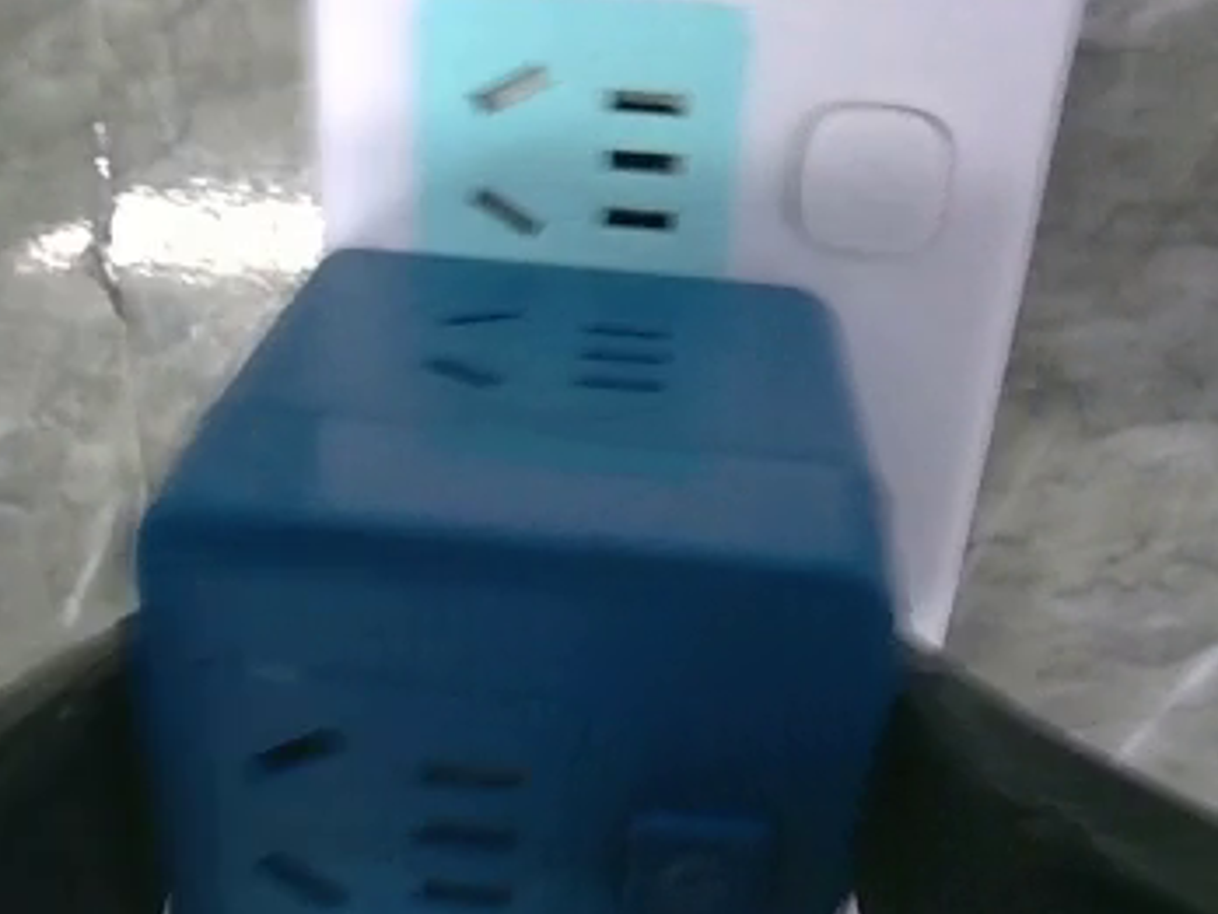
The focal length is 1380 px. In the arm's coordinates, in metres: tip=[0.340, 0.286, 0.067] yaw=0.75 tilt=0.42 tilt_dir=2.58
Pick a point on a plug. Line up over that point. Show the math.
Plug: at (516, 684)
Spot straight below the gripper: (509, 636)
Error right in the image ≈ 0.006 m
Error up in the image ≈ 0.020 m (measured parallel to the ground, though from here the point appears below the landing spot)
Image right, in the arm's axes = (cos(yaw), sin(yaw)) = (cos(0.75), sin(0.75)) = (0.732, 0.682)
Image up, in the arm's axes = (-sin(yaw), cos(yaw)) = (-0.682, 0.732)
Move = error right · image right + error up · image up = 0.006 · (0.732, 0.682) + 0.020 · (-0.682, 0.732) = (-0.009, 0.019) m
New position = tip + move = (0.340, 0.286) + (-0.009, 0.019) = (0.331, 0.305) m
Length of the move = √((-0.009)² + 0.019²) = 0.021 m
Lined up before moving (within 0.02 m)? 0.021 ≥ 0.02, so no
